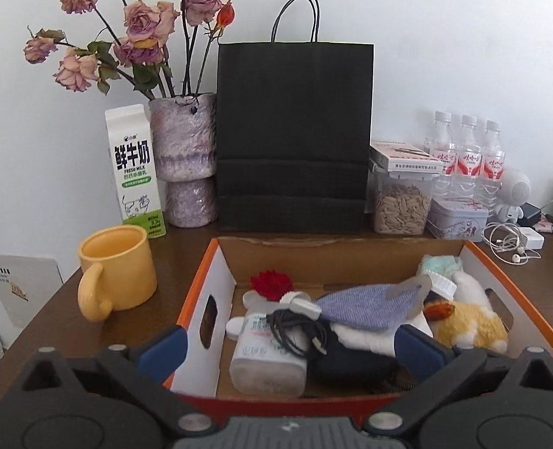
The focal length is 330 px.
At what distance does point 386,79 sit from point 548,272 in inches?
18.49

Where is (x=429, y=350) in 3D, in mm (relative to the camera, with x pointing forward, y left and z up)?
(100, -54, -44)

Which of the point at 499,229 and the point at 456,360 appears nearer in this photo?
the point at 456,360

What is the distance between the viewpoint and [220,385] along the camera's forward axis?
0.871 ft

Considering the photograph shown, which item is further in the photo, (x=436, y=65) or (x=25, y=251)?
(x=25, y=251)

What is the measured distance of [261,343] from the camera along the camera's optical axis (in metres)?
0.26

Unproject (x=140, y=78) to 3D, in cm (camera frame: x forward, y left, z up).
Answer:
(48.2, 23.3, 25.1)

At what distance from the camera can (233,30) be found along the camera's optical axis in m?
0.55

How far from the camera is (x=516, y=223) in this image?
60.1 centimetres

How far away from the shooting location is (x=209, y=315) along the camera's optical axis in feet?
0.98

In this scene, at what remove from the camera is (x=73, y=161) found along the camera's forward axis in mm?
674

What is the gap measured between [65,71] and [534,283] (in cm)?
79.7

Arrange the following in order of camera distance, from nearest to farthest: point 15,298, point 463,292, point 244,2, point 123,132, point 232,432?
point 232,432 → point 463,292 → point 123,132 → point 244,2 → point 15,298

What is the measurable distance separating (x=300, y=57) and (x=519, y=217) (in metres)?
0.58

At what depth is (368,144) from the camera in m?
0.50

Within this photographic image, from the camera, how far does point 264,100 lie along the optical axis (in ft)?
1.65

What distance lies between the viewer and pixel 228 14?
35.2cm

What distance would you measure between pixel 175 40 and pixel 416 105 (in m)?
0.49

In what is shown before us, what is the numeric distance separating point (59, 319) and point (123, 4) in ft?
2.03

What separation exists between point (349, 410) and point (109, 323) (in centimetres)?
30.0

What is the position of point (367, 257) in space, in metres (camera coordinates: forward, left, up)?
(0.388, -0.112, -0.040)

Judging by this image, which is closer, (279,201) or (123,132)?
(123,132)

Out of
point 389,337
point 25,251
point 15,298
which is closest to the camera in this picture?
point 389,337
